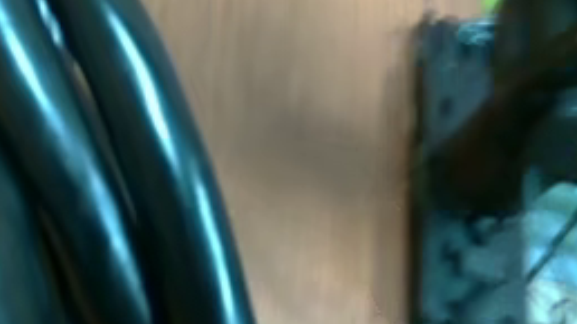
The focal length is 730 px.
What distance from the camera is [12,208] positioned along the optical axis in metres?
0.063

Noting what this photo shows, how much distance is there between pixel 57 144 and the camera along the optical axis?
6.3 centimetres

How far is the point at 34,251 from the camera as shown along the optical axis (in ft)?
0.204

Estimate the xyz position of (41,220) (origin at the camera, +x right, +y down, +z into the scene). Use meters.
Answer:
(-0.022, 0.005, 0.063)

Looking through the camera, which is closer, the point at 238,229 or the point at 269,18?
the point at 238,229

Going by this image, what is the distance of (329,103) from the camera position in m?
0.499

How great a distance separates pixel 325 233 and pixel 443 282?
0.244 feet

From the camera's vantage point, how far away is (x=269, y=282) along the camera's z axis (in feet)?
1.337

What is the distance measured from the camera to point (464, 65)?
521 mm

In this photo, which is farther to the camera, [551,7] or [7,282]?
[551,7]

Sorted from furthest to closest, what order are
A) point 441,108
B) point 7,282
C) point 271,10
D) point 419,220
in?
point 271,10
point 441,108
point 419,220
point 7,282

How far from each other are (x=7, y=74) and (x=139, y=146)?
0.013 meters

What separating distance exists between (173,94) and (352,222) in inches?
15.30

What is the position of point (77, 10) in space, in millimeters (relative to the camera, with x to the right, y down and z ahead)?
(-20, -14, 68)

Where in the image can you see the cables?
(52, 255)

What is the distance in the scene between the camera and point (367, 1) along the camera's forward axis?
57.0 centimetres

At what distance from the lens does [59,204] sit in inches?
2.47

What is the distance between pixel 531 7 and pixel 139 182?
33.7cm
